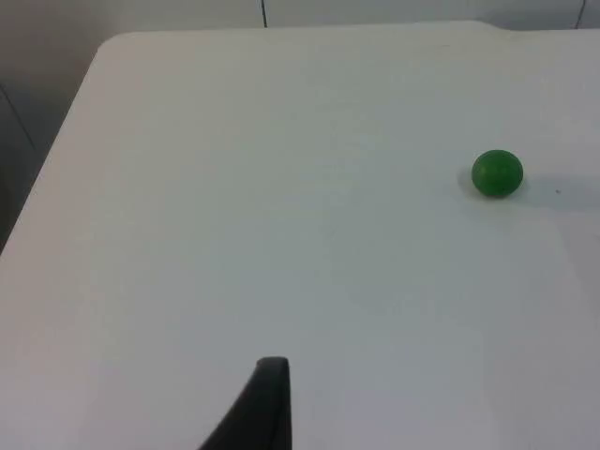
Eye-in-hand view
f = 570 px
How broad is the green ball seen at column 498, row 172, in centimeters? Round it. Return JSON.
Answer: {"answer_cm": 4}
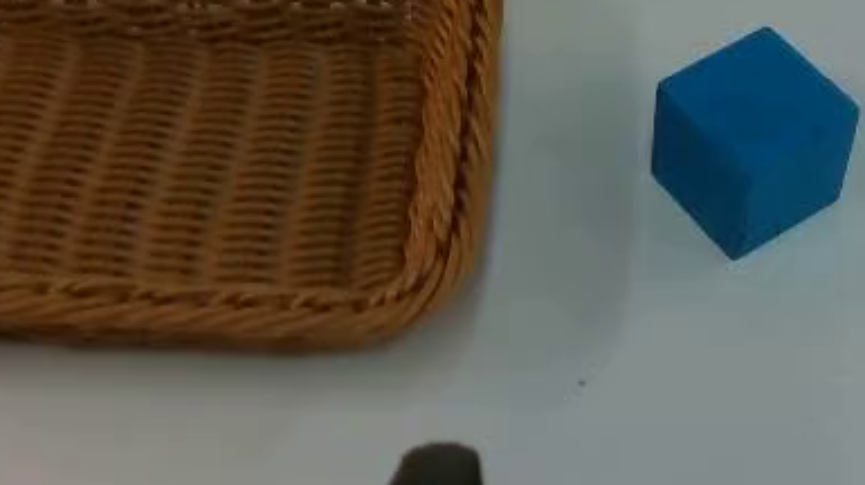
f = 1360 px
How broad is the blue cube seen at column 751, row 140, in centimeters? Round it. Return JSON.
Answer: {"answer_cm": 7}
